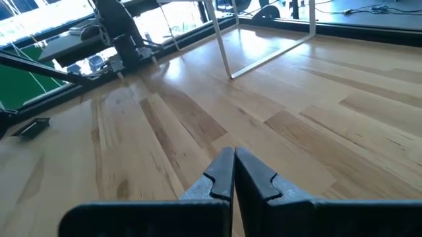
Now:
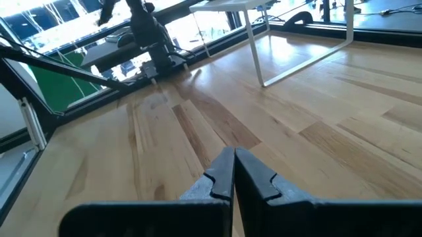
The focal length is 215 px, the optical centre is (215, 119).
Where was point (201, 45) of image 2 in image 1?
[170, 38]
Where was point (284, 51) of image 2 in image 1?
[252, 43]
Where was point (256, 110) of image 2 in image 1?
[224, 102]
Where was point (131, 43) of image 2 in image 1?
[96, 36]
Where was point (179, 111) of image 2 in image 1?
[146, 105]
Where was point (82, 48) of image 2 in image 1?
[43, 42]
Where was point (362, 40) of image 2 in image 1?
[325, 34]
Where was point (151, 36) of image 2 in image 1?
[119, 28]
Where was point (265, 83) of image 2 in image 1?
[232, 75]
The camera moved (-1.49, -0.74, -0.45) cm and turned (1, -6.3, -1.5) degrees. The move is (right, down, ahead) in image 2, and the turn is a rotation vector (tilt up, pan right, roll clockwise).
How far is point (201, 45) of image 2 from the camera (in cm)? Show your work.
Same point in image 1: (170, 38)
Lens distortion: small
With the camera's turn undone = (170, 38) rotated by (-1, 6.3, 1.5) degrees = (196, 43)
Disparity in x = 196 - 201 = -5 px, too small to triangulate
Estimated depth: about 73.9 cm
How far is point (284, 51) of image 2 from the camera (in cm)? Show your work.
Same point in image 1: (252, 43)
Lens distortion: small
With the camera's turn undone = (252, 43) rotated by (-1, 6.3, 1.5) degrees = (279, 47)
Disparity in x = 279 - 284 = -5 px, too small to triangulate
Estimated depth: about 53.5 cm
